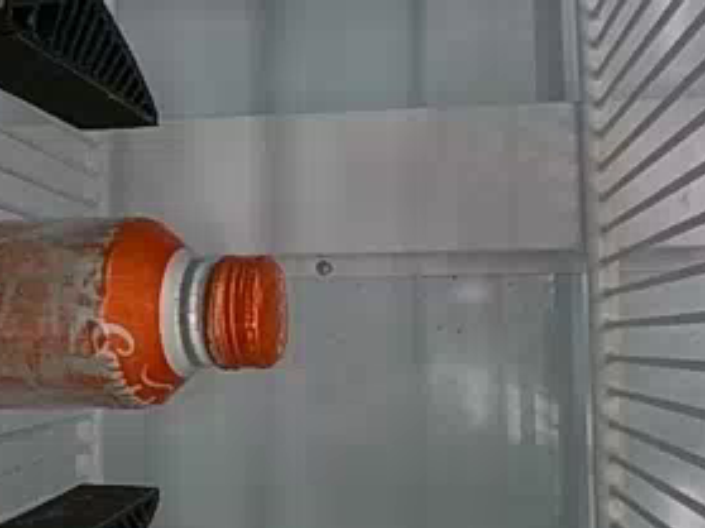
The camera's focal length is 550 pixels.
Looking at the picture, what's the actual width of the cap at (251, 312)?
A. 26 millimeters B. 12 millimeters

A

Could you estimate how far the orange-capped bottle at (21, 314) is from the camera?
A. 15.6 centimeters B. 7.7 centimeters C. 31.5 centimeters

A

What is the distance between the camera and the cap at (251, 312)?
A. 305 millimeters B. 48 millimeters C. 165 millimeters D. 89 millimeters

C

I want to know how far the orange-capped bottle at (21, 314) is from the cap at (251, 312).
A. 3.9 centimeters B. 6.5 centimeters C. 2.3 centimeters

B

